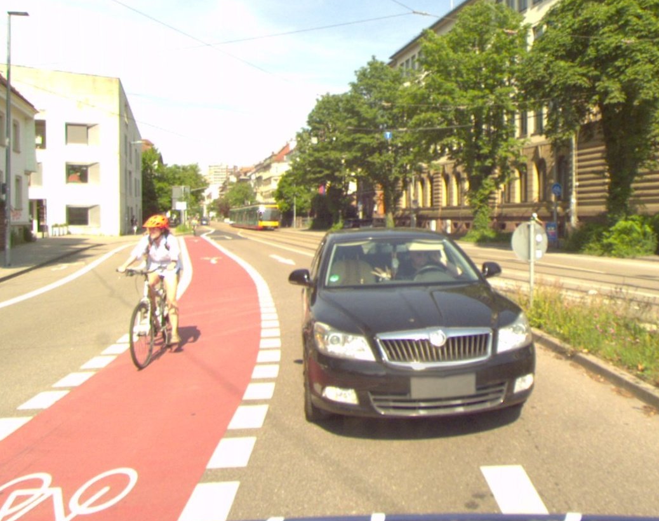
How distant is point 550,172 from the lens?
36832 mm

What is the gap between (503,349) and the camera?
3977 millimetres

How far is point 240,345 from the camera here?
800 cm

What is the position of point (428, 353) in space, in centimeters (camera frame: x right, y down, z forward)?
(69, 61, 384)

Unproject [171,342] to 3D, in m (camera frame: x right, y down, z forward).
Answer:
(-1.79, 0.94, 7.09)

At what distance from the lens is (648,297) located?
1121cm

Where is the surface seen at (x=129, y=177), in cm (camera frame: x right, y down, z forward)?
(-1790, -775, 5452)

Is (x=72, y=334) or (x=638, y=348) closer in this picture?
(x=638, y=348)

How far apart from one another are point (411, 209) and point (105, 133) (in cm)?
3004

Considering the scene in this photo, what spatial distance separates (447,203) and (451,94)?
2145 centimetres

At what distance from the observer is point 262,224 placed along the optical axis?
219 ft

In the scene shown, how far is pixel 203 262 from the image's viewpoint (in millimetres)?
22234

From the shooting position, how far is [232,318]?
1025 centimetres

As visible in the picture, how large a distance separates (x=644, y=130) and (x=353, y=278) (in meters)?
19.7

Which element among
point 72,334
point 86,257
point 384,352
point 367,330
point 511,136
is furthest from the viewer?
point 511,136

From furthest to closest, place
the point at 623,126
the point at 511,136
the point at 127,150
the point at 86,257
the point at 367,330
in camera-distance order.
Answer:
the point at 127,150 → the point at 511,136 → the point at 86,257 → the point at 623,126 → the point at 367,330

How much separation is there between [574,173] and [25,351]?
31.7 meters

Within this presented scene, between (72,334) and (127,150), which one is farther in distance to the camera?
(127,150)

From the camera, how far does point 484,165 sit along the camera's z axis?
1298 inches

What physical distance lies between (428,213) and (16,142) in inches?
1373

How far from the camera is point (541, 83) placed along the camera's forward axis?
22381 millimetres

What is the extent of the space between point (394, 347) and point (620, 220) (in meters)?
22.8

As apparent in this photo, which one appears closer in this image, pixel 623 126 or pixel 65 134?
pixel 623 126
